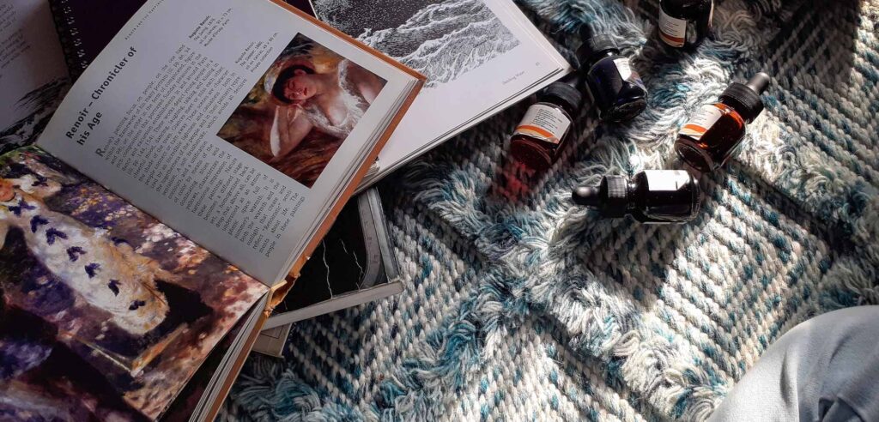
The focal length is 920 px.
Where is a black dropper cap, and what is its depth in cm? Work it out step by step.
Location: (606, 196)
Endpoints: (572, 196), (627, 196)
Apparent span = 627 - 572 = 55 px
Real span ≈ 4.2 cm
Depth = focal length · real span / apparent span = 920 · 4.2 / 55 = 70.3 cm
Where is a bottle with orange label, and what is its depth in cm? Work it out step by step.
Location: (721, 125)
Endpoints: (687, 163), (767, 75)
Apparent span = √((767 - 687)² + (163 - 75)²) = 119 px
Real span ≈ 9.0 cm
Depth = focal length · real span / apparent span = 920 · 9.0 / 119 = 69.6 cm
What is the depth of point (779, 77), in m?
0.730
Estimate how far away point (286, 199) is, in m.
0.619
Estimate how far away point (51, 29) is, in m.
0.683
